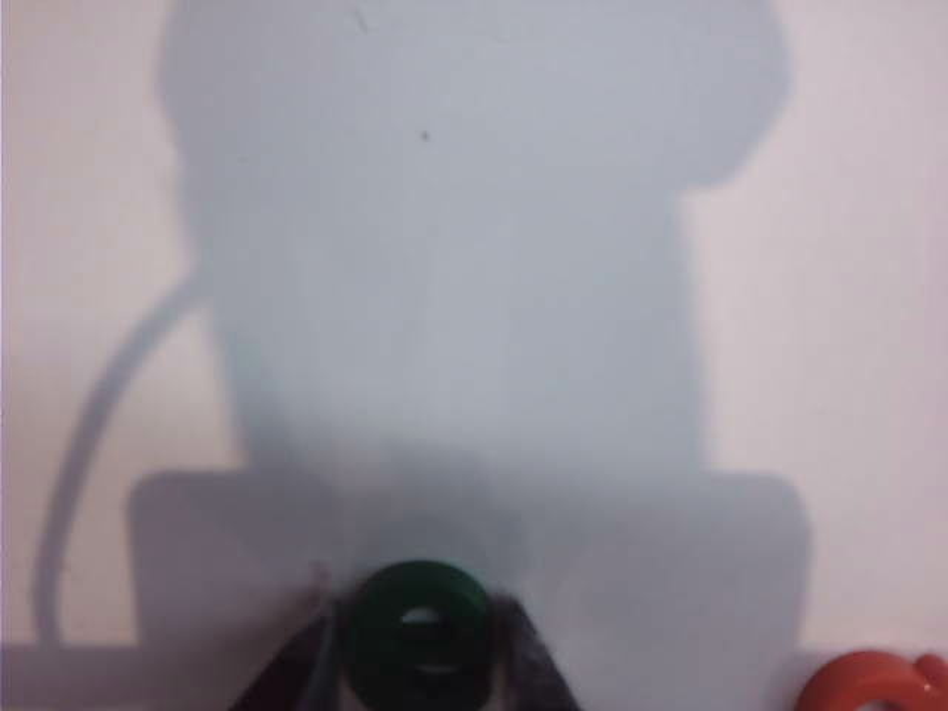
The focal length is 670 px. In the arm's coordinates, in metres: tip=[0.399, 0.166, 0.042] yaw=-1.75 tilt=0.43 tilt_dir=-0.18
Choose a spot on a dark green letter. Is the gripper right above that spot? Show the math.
Dark green letter: at (416, 631)
Going straight down, the gripper lands at: (419, 615)
Offset right in the image ≈ -0.001 m
Offset up in the image ≈ -0.002 m
Image right, in the arm's axes = (cos(yaw), sin(yaw)) = (cos(-1.75), sin(-1.75)) = (-0.178, -0.984)
Image up, in the arm's axes = (-sin(yaw), cos(yaw)) = (0.984, -0.178)
Move = offset right × image right + offset up × image up = -0.001 × (-0.178, -0.984) + (-0.002) × (0.984, -0.178) = (-0.002, 0.001) m
Target = tip + move = (0.399, 0.166) + (-0.002, 0.001) = (0.397, 0.167) m
Length of the move = √((-0.002)² + 0.001²) = 0.002 m
Lined up (within 0.02 m)? 0.002 < 0.02, so yes
